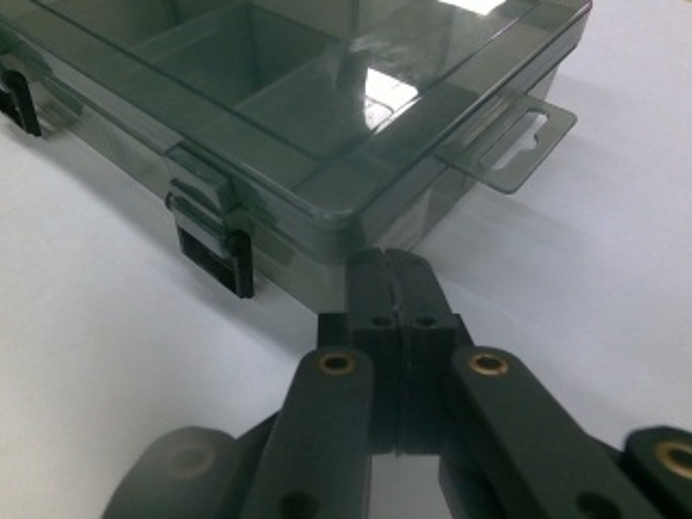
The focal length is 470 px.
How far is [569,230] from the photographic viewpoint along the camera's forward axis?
0.153m

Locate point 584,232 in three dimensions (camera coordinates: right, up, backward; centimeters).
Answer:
(7.8, 0.9, -15.3)

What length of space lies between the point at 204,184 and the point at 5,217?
0.094 metres

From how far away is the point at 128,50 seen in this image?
0.130 meters

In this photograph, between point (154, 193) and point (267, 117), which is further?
point (154, 193)

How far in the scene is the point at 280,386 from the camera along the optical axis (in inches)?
4.70

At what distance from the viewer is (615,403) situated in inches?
4.62

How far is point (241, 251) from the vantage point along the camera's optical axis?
0.119 meters

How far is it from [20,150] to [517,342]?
18.9cm

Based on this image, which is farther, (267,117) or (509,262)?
(509,262)

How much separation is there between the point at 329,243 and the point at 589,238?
97mm

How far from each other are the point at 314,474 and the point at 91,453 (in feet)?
0.279

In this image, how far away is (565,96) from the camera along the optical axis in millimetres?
201

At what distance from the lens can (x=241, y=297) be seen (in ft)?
0.422

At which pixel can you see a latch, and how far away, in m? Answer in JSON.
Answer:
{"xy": [213, 247], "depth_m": 0.120}

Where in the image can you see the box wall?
[353,228]

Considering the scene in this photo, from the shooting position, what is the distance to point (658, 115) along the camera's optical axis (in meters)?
0.191

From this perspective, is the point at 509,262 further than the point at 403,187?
Yes

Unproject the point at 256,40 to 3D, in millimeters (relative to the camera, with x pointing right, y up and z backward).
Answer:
(-31, 75, -159)
